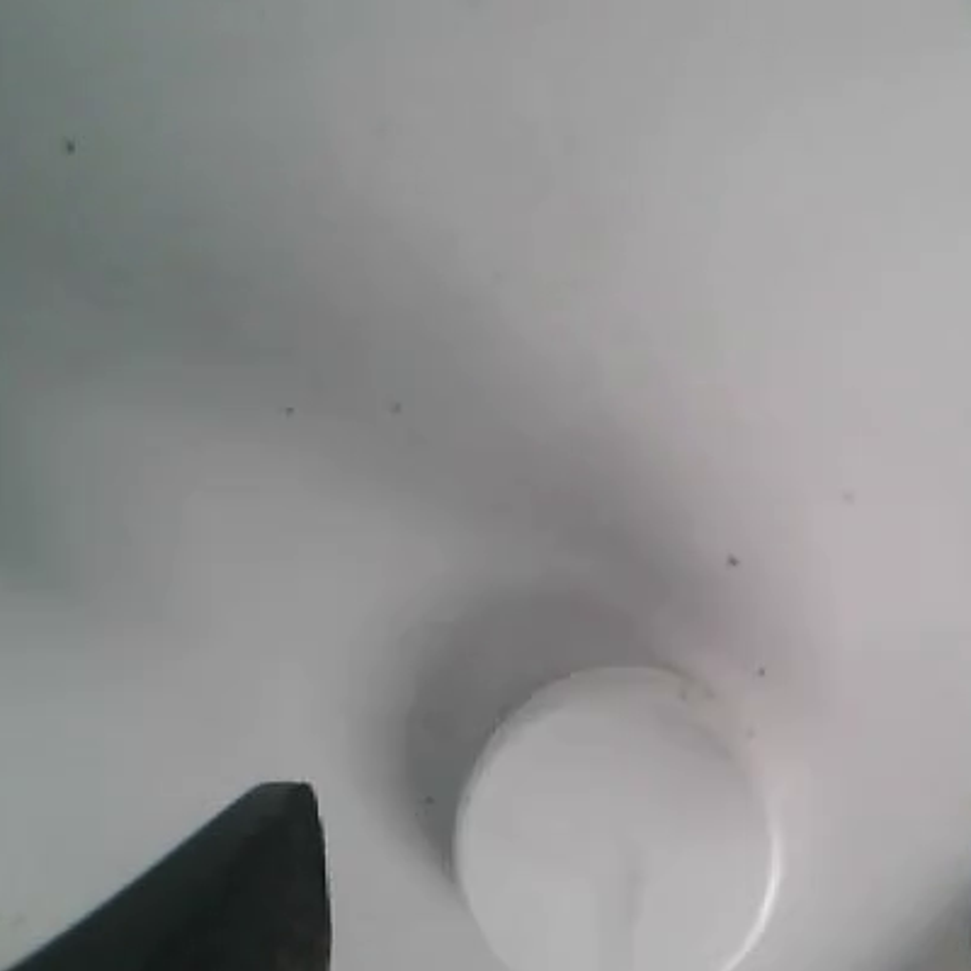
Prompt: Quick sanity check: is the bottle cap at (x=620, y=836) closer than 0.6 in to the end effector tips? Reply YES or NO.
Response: NO

